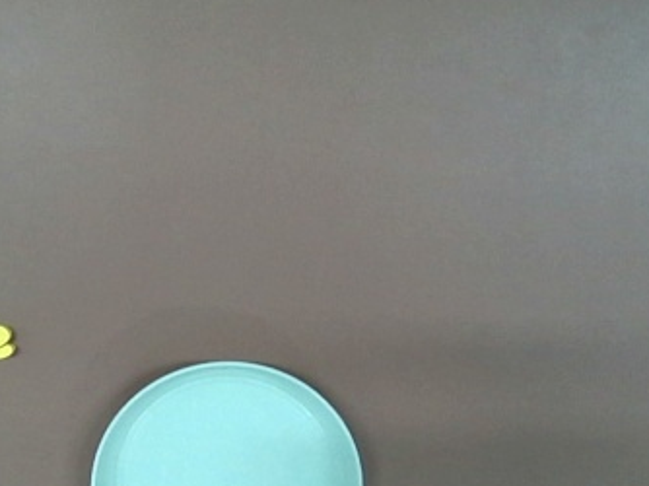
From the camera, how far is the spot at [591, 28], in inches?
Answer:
Around 22.1 inches.
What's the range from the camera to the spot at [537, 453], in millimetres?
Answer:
It's 588 millimetres away.
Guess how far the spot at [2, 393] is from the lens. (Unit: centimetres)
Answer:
I'd estimate 51.9 centimetres.
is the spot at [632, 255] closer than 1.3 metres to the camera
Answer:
yes
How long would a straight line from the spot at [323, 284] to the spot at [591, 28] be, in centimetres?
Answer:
Just about 25.1 centimetres.
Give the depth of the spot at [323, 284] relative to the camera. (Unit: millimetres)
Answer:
About 549 millimetres from the camera.
